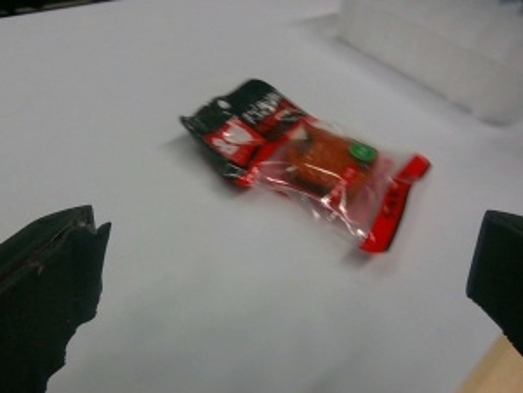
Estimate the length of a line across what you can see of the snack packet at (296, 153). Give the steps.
Real size ≈ 15.1 cm
Edges: (203, 106), (404, 209)
Size in the image = √((404 - 203)² + (209 - 106)²) = 226 px
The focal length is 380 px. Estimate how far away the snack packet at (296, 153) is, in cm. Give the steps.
Depth = focal length · real size / size in the image = 380 · 15.1 / 226 = 25.4 cm
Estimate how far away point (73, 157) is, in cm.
25.6
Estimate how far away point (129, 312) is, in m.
0.183
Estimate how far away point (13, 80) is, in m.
0.314
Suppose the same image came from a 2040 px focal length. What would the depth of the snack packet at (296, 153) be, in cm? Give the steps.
Depth = focal length · real size / size in the image = 2040 · 15.1 / 226 = 136.3 cm
